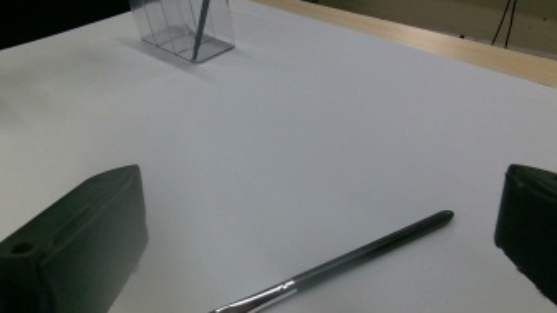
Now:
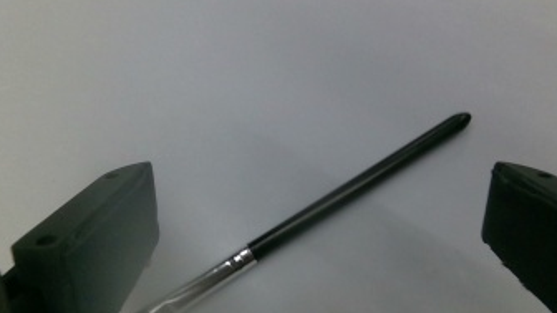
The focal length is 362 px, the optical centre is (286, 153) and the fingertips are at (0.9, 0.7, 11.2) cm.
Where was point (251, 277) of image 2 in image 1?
[291, 303]
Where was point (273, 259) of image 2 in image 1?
[308, 293]
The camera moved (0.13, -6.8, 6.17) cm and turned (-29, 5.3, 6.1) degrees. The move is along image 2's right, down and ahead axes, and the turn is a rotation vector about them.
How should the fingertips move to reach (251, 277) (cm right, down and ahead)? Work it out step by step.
Same point in image 1: (291, 303)
Lens distortion: small
Corrected for the turn = (291, 303) rotated by (29, -5.3, -6.1) degrees = (263, 113)
Shift in y = 113 - 277 = -164 px
Pixels from centre = 113 - 153 = -40 px
Depth = (focal length * move down - pixels from centre * move ahead) / shift = (362 * (-6.8) - (-40) * 6.17) / (-164) = (-2461.6 - (-246.8)) / (-164) = -2214.8 / (-164) = 13.5 cm
Right of the camera = (x - centre x) * depth / focal length = (251 - 286) * 13.5 / 362 = -1.3 cm
Down from the camera = (y - centre y) * depth / focal length = (277 - 153) * 13.5 / 362 = 4.6 cm
Offset = (right, down, depth) - fingertips = (-1.3, 4.6, 13.5) - (0.9, 0.7, 11.2) = (-2.2, 3.9, 2.3) cm
Between the fingers? no
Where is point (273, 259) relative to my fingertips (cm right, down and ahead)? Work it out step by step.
Same point in image 1: (308, 293)
Lens distortion: small
Corrected for the turn = (308, 293) rotated by (29, -5.3, -6.1) degrees = (278, 102)
Shift in y = 102 - 259 = -157 px
Pixels from centre = 102 - 153 = -51 px
Depth = (focal length * move down - pixels from centre * move ahead) / shift = (362 * (-6.8) - (-51) * 6.17) / (-157) = (-2461.6 - (-314.67)) / (-157) = -2146.93 / (-157) = 13.7 cm
Right of the camera = (x - centre x) * depth / focal length = (273 - 286) * 13.7 / 362 = -0.5 cm
Down from the camera = (y - centre y) * depth / focal length = (259 - 153) * 13.7 / 362 = 4.0 cm
Offset = (right, down, depth) - fingertips = (-0.5, 4.0, 13.7) - (0.9, 0.7, 11.2) = (-1.4, 3.3, 2.5) cm
Between the fingers? no
